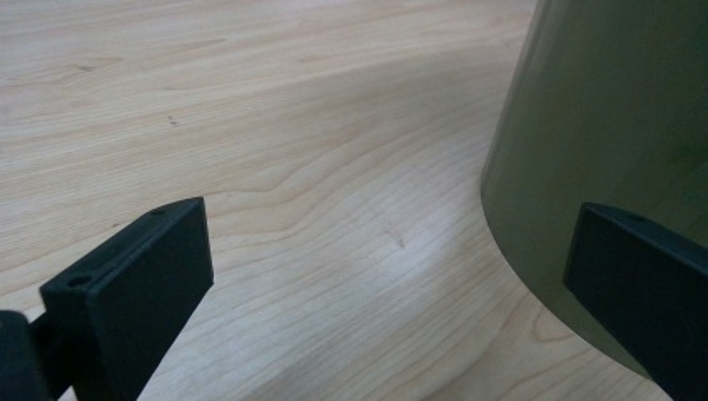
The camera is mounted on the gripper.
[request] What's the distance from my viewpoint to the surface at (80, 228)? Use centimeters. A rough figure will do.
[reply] ~15 centimeters
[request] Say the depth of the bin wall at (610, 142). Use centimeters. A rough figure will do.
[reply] ~9 centimeters
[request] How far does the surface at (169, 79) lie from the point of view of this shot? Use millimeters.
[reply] ~233 millimeters
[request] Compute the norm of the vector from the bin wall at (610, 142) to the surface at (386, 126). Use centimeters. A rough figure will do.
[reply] ~14 centimeters
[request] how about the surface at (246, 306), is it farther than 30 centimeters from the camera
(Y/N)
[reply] N
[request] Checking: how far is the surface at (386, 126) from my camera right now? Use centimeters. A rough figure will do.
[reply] ~22 centimeters
